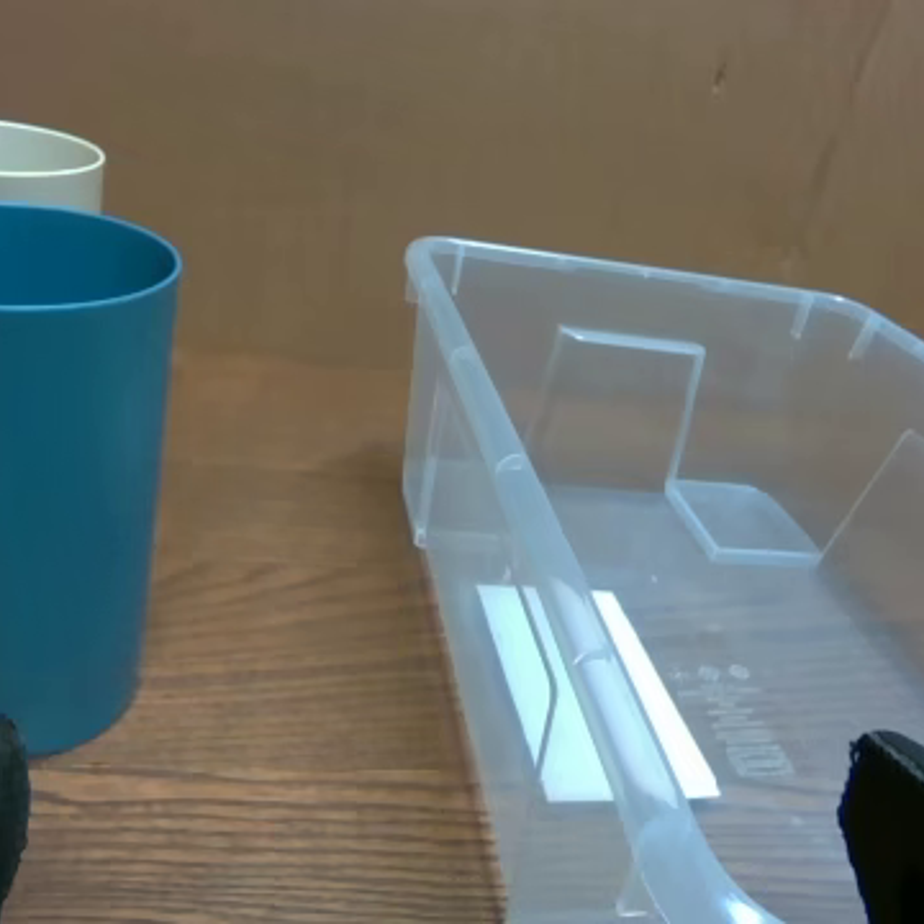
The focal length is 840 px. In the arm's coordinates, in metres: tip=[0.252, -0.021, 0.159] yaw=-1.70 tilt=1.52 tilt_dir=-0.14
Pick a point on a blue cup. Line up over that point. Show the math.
Blue cup: at (37, 383)
Going straight down, the gripper lands: below the image
Gap right in the image ≈ -0.095 m
Gap up in the image ≈ 0.122 m
Image right, in the arm's axes = (cos(yaw), sin(yaw)) = (cos(-1.70), sin(-1.70)) = (-0.129, -0.992)
Image up, in the arm's axes = (-sin(yaw), cos(yaw)) = (0.992, -0.129)
Move = gap right × image right + gap up × image up = -0.095 × (-0.129, -0.992) + 0.122 × (0.992, -0.129) = (0.133, 0.079) m
New position = tip + move = (0.252, -0.021) + (0.133, 0.079) = (0.385, 0.058) m
Distance to move = √(0.133² + 0.079²) = 0.155 m
Lined up before the move (within 0.02 m)? 0.155 ≥ 0.02, so no
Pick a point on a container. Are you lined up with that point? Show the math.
Container: at (722, 478)
Going straight down, the gripper lands: below the image
Gap right in the image ≈ 0.202 m
Gap up in the image ≈ 0.373 m
Image right, in the arm's axes = (cos(yaw), sin(yaw)) = (cos(-1.70), sin(-1.70)) = (-0.129, -0.992)
Image up, in the arm's axes = (-sin(yaw), cos(yaw)) = (0.992, -0.129)
Move = gap right × image right + gap up × image up = 0.202 × (-0.129, -0.992) + 0.373 × (0.992, -0.129) = (0.344, -0.249) m
New position = tip + move = (0.252, -0.021) + (0.344, -0.249) = (0.596, -0.270) m
Distance to move = √(0.344² + (-0.249)²) = 0.425 m
Lined up (within 0.02 m)? 0.425 ≥ 0.02, so no
